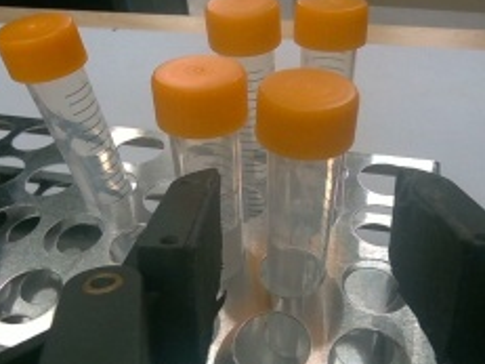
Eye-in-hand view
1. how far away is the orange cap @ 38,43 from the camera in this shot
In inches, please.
4.5
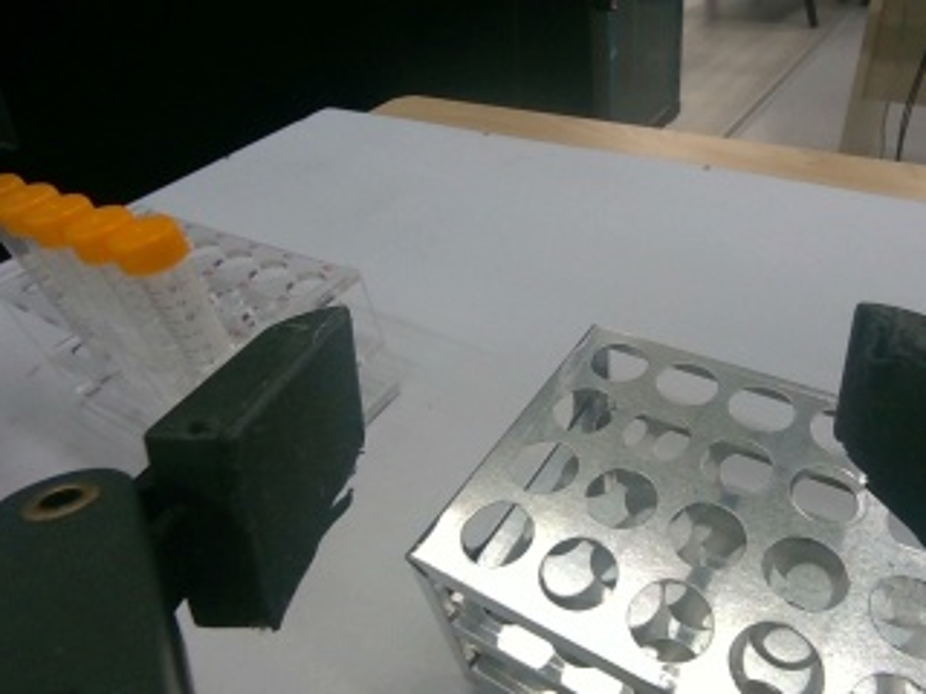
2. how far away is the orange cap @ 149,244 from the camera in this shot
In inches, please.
7.6
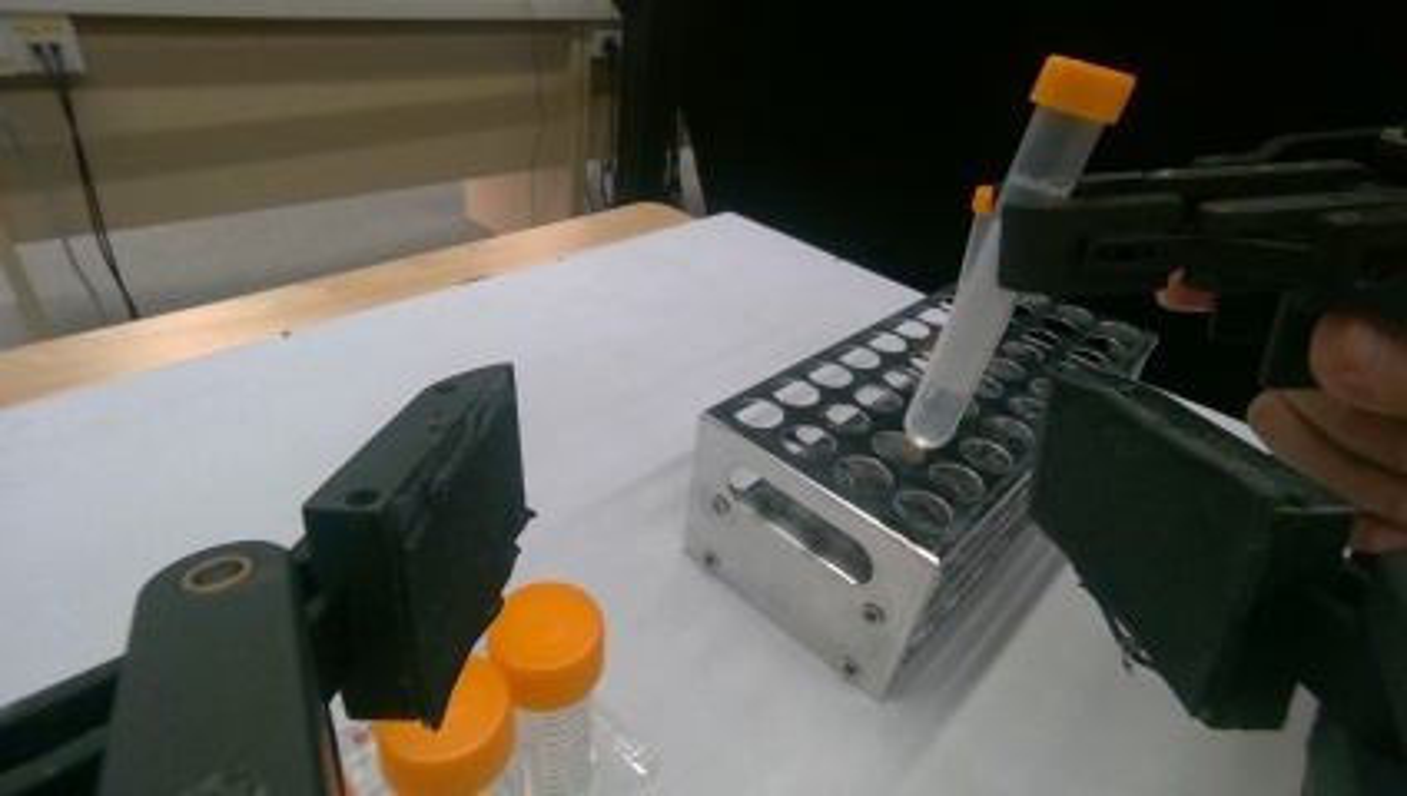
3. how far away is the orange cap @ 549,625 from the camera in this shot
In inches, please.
5.0
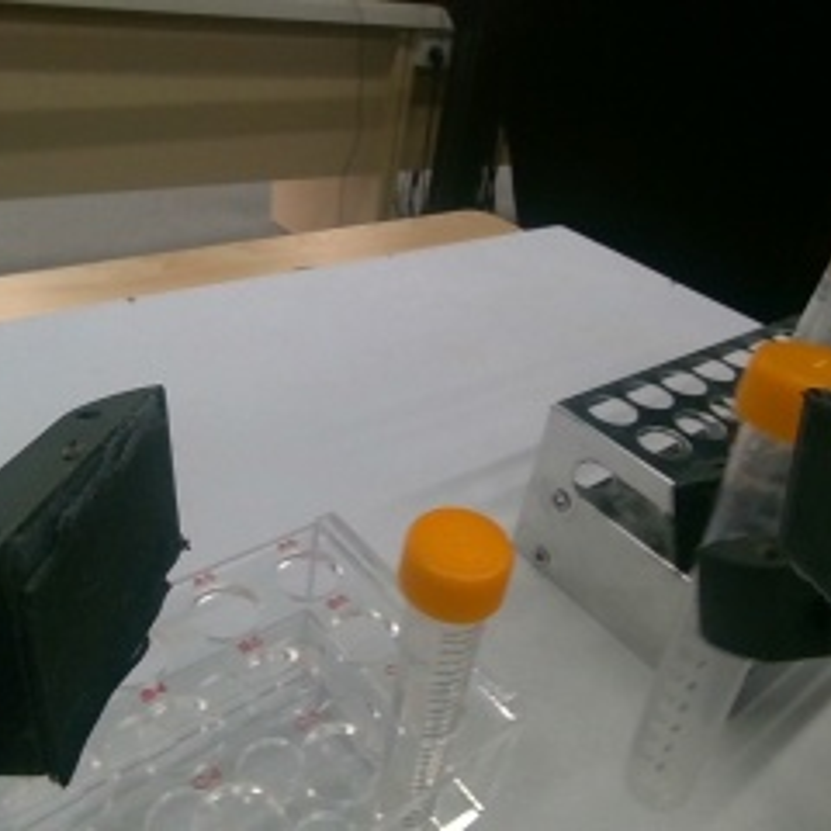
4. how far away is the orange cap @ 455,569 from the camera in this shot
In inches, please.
5.3
